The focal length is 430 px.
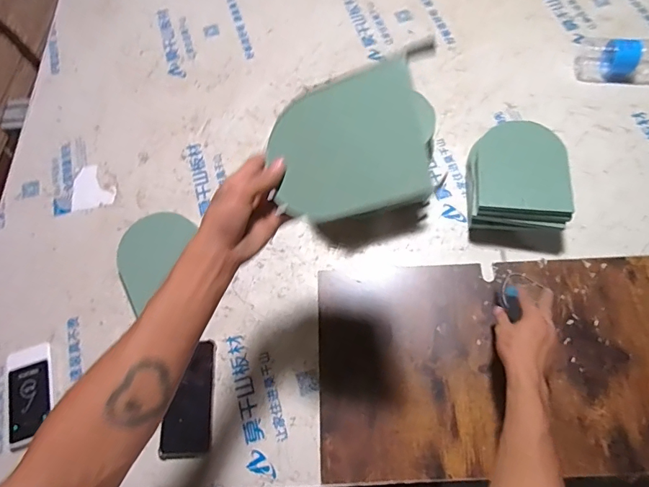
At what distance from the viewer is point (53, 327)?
74.3 centimetres

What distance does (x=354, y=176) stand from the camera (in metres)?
0.512

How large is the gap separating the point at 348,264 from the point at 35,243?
1.879ft

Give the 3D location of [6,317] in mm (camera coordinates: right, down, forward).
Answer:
(-545, 127, 757)

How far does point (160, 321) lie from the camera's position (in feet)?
1.375

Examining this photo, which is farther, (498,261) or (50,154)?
(50,154)

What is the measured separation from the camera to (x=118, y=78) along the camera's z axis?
92.9cm

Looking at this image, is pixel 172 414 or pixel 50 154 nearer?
pixel 172 414

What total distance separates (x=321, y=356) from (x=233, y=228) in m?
0.320

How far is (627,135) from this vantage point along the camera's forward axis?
80.4 cm

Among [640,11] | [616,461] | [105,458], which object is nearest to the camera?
[105,458]

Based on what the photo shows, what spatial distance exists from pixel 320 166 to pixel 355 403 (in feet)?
1.218

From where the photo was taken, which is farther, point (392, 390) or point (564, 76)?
point (564, 76)

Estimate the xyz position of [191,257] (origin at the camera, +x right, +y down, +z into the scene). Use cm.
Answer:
(-13.3, 1.4, 43.4)

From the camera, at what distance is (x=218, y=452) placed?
0.643m

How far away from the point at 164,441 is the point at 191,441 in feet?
0.127

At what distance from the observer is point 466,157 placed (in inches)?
31.65

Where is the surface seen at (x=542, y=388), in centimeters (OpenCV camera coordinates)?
(26.9, 17.8, 51.9)

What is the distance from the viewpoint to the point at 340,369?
26.45 inches

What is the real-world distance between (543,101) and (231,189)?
2.323ft

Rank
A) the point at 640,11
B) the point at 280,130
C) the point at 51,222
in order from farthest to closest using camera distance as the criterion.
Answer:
the point at 640,11 > the point at 51,222 > the point at 280,130

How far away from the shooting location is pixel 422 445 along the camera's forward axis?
0.621 meters

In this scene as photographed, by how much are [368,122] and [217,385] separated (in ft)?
1.527
